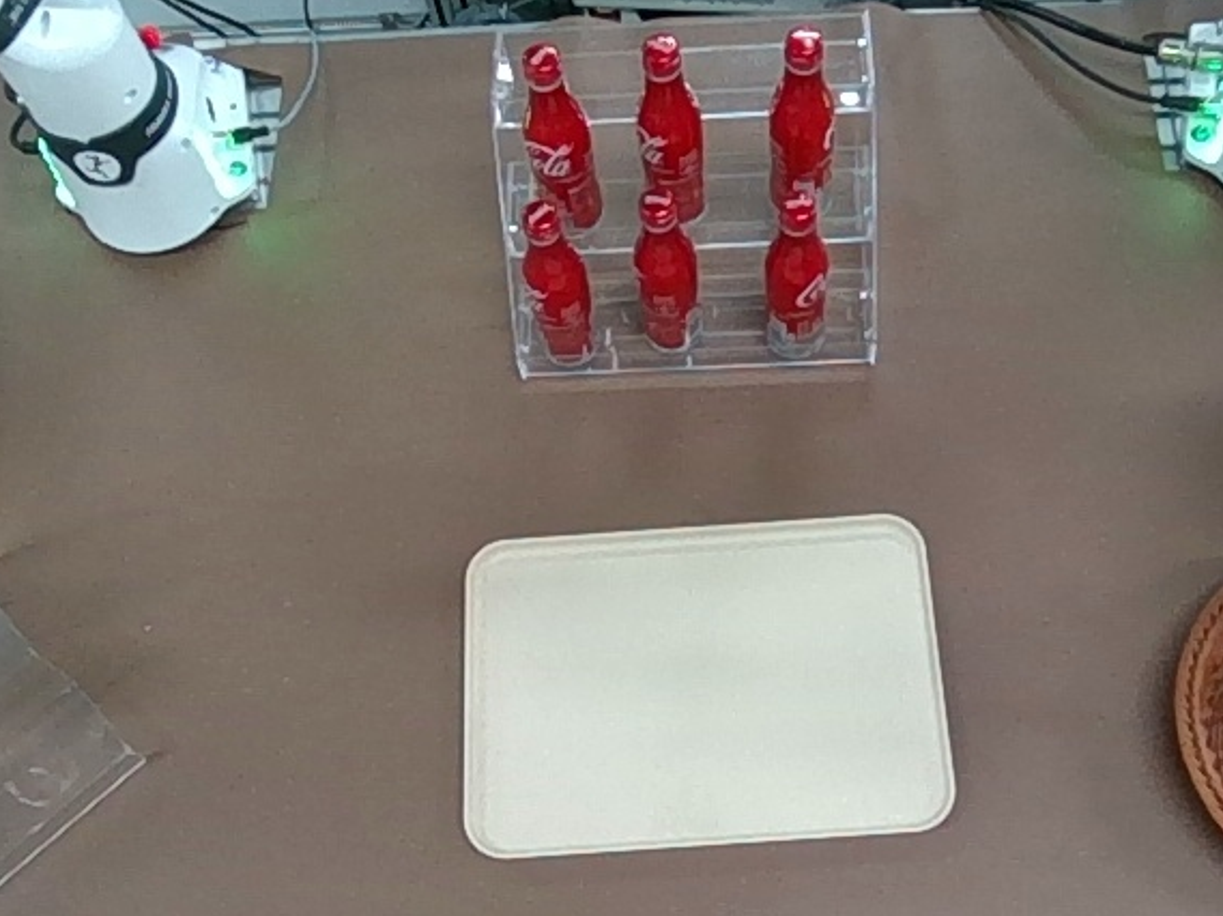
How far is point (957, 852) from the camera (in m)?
1.065
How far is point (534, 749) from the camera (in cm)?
110.5
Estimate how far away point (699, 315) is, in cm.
120.0
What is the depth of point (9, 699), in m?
1.144
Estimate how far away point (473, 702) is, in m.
1.120
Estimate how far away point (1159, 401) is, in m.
1.201
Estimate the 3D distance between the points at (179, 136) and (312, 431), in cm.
28.2
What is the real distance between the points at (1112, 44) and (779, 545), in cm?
61.1
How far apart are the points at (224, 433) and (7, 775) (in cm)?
33.5
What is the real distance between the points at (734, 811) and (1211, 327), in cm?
59.9
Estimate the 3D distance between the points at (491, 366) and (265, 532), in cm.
24.2
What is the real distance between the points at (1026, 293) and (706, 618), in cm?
41.7
